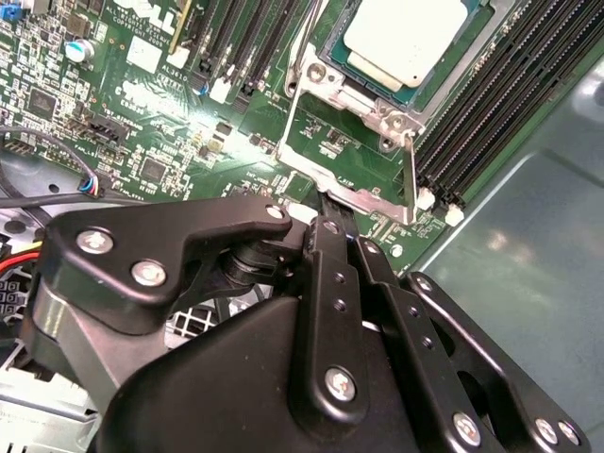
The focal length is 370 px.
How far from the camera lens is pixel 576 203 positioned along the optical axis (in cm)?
15.7

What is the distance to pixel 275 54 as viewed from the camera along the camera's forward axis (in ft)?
0.556

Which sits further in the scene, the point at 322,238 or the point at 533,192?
the point at 533,192

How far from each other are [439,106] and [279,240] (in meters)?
0.119

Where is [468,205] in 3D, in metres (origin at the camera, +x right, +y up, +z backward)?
(0.096, 0.011, -0.212)

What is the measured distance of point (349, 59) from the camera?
0.166 m

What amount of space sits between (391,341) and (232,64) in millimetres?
138

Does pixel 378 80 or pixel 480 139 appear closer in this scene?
pixel 378 80

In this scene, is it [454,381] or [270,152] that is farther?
[270,152]

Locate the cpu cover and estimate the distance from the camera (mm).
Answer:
(351, 193), 174 mm

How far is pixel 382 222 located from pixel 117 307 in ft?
0.570

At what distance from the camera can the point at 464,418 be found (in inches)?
2.72

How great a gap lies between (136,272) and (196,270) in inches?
1.17

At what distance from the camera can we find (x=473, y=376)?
0.332ft

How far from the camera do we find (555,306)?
209 mm

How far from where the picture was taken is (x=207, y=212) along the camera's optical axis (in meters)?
0.099

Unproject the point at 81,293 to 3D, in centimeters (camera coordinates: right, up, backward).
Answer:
(-3.9, -1.2, -6.7)

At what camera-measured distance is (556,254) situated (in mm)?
165
